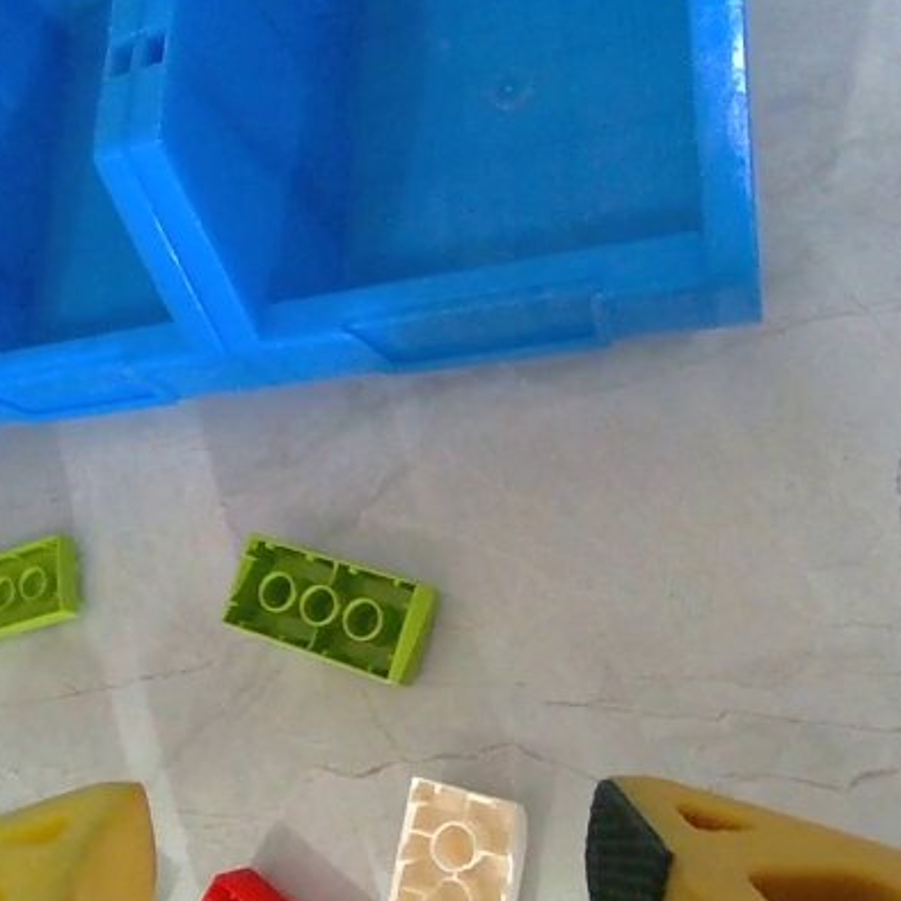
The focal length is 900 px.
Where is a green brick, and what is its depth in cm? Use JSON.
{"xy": [360, 618], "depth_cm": 28.5}
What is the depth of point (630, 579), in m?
0.267
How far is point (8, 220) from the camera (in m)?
0.397
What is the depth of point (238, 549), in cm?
32.7
